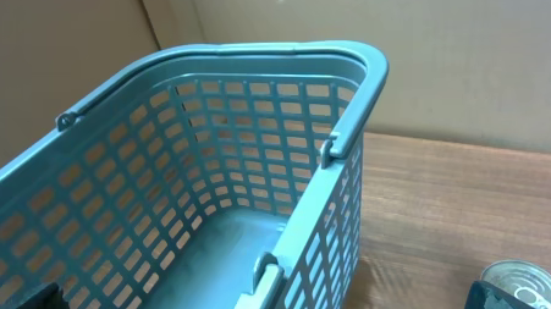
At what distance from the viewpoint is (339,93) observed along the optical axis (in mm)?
407

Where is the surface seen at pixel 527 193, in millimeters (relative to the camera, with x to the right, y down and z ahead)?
(347, 54, 549)

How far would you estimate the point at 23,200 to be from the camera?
1.165 ft

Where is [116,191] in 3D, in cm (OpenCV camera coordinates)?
(-18.0, 4.1, 44.2)

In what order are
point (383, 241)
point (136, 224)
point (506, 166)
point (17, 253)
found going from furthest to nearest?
point (506, 166)
point (383, 241)
point (136, 224)
point (17, 253)

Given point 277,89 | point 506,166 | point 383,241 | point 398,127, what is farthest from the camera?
point 398,127

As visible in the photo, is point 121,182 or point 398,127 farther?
point 398,127

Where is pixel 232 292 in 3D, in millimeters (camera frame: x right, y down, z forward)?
(-54, 172, 488)

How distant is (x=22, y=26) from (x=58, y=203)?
0.919 feet

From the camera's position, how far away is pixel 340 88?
0.40 metres

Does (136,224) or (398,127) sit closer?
(136,224)

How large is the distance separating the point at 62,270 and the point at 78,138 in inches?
5.32

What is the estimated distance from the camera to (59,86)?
0.57 metres

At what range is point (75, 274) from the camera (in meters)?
0.41

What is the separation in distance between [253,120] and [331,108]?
10.6 centimetres

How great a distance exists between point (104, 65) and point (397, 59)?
46.7cm

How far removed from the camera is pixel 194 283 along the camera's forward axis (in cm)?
50.5

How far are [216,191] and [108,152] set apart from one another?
0.603 feet

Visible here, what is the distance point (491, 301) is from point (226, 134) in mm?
460

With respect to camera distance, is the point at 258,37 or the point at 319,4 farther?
the point at 258,37

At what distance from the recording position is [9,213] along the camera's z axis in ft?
1.13

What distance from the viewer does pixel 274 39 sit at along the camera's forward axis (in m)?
0.72

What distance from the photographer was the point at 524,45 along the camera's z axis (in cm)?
54.1
